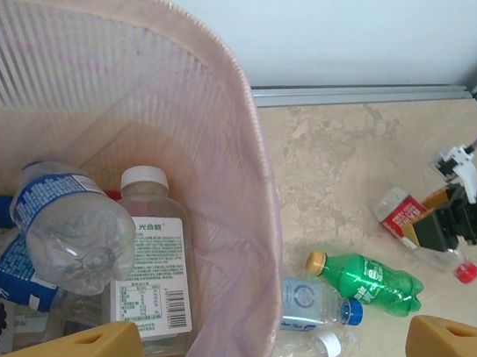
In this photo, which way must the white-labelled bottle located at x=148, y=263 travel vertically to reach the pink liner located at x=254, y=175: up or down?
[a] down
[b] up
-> [b] up
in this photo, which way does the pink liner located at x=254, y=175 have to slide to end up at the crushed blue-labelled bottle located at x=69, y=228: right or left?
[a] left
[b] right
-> [a] left
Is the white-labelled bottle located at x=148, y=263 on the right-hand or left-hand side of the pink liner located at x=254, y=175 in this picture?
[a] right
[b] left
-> [b] left
